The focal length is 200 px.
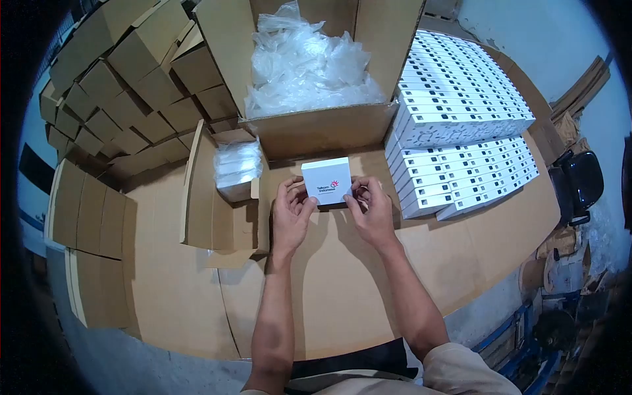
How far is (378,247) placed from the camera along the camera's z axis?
33.4 centimetres

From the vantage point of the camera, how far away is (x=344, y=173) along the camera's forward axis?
359 millimetres

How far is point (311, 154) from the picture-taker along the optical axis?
469mm

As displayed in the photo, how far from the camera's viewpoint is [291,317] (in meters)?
0.31

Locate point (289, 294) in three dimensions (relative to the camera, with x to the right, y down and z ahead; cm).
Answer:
(-7.2, 20.3, 32.6)

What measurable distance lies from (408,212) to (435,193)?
2.73 inches

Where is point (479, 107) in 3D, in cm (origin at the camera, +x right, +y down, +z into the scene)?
(35.0, -17.8, 34.9)

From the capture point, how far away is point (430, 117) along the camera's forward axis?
31.8 centimetres

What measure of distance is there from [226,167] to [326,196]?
19.9 cm

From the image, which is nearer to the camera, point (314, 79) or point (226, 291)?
point (226, 291)

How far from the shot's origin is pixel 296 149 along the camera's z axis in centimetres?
43.9

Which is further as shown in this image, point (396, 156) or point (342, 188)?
point (396, 156)

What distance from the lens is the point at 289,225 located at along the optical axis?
33.4cm

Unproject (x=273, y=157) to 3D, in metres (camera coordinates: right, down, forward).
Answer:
(-0.125, -0.060, 0.437)

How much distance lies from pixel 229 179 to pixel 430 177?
385mm

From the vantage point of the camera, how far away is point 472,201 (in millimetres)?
353

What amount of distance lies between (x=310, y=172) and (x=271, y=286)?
21.3 centimetres

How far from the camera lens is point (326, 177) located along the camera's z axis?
36.4cm

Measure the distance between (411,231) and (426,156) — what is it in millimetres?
164

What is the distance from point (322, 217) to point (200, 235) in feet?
0.79

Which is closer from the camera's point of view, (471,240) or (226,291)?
(226,291)
